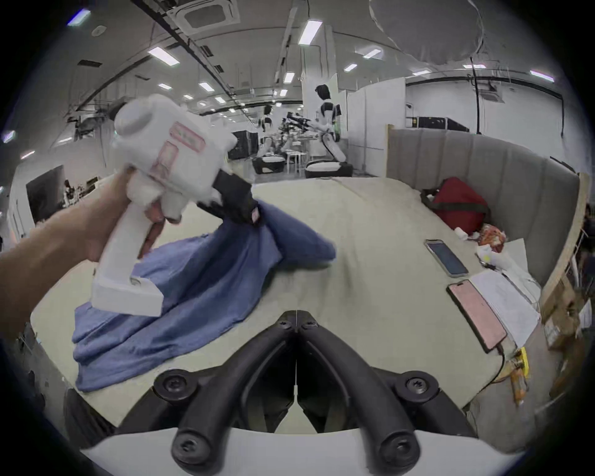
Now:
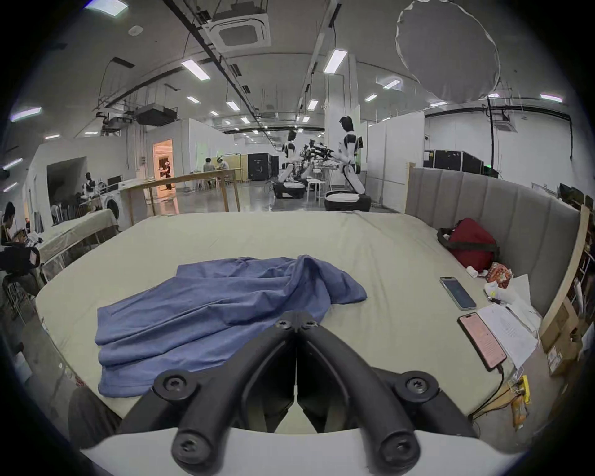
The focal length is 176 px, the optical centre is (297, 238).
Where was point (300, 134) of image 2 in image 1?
[278, 108]
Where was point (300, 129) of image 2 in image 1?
[278, 103]
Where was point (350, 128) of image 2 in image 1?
[327, 96]
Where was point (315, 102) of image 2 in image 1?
[292, 75]
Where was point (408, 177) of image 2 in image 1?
[387, 139]
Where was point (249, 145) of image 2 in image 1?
[227, 124]
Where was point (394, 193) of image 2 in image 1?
[377, 160]
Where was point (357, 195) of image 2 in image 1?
[338, 164]
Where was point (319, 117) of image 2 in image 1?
[296, 90]
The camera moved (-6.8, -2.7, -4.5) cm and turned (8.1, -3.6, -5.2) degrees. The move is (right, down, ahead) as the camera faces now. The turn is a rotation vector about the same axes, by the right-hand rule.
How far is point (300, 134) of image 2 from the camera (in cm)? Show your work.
Same point in image 1: (278, 108)
Lens distortion: too large to triangulate
Depth: about 710.0 cm
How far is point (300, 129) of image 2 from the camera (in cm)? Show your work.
Same point in image 1: (278, 103)
Lens distortion: too large to triangulate
Depth: about 706.7 cm
